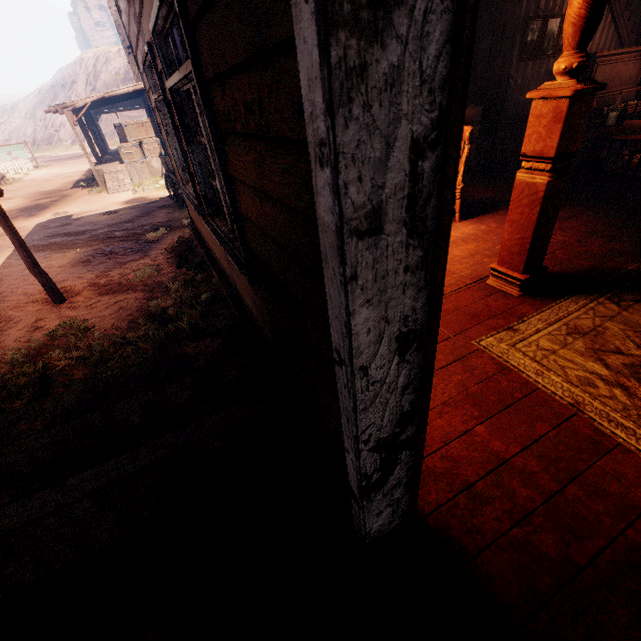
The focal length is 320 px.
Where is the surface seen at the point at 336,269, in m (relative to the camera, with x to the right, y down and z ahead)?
(0.03, -0.11, 0.71)

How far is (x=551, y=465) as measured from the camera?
1.78 metres

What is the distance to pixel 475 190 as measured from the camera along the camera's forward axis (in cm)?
604

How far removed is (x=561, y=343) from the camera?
2.51m

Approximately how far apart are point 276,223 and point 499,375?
196 cm

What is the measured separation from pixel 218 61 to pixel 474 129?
7.07 m

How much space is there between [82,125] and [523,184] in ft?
74.3

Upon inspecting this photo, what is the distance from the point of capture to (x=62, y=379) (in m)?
4.44

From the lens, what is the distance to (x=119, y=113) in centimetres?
5103

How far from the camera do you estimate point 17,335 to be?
5566 millimetres

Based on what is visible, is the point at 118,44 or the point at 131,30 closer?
the point at 131,30

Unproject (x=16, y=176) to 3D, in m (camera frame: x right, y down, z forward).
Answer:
(-25.56, -12.09, 26.95)

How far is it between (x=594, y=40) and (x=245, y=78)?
988 cm

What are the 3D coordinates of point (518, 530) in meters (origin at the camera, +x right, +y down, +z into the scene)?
(0.96, 1.02, 1.55)

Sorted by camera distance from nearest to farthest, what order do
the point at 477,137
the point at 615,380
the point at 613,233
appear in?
1. the point at 615,380
2. the point at 613,233
3. the point at 477,137

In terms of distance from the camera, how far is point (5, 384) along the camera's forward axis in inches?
170

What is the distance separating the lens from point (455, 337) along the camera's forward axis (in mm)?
2744

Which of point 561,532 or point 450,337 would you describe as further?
point 450,337

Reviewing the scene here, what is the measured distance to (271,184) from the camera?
4.10ft

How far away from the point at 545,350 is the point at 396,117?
253 centimetres

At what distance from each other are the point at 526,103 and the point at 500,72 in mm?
937

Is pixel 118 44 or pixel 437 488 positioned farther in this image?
pixel 118 44

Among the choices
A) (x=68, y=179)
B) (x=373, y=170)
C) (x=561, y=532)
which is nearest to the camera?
(x=373, y=170)
